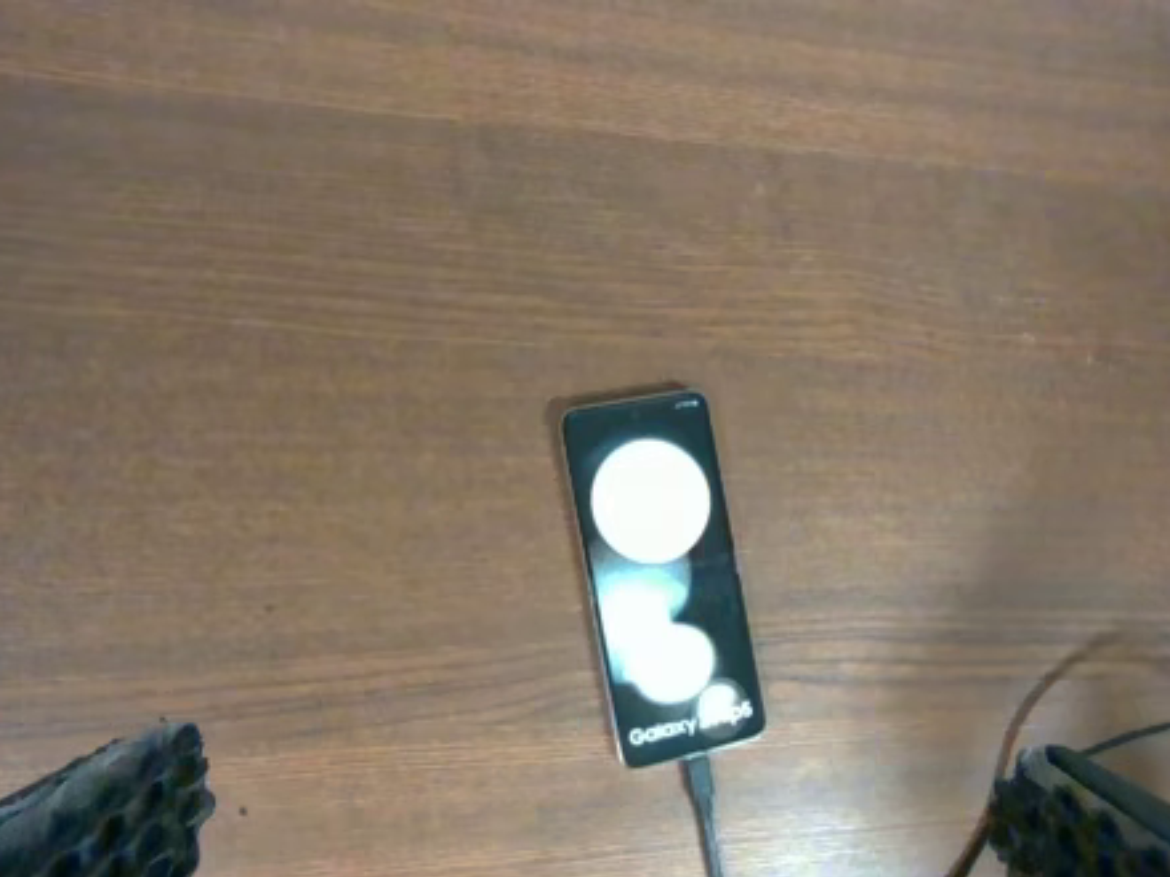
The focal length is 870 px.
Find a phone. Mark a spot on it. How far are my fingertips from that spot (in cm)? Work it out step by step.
Where the fingertips would meet: pixel (612, 785), depth ≈ 9.5 cm
Phone: pixel (668, 623), depth ≈ 39.5 cm
Ahead = object depth − fingertip depth = 39.5 − 9.5 = 30.0 cm
Right of the fingertips ≈ 2.3 cm
Down from the fingertips ≈ 3.2 cm
Straight-line distance = √(ahead² + right² + down²) = √(30.0² + 2.3² + 3.2²) = 30.3 cm
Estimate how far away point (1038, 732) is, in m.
0.446
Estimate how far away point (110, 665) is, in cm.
34.5
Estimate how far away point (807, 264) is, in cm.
43.5
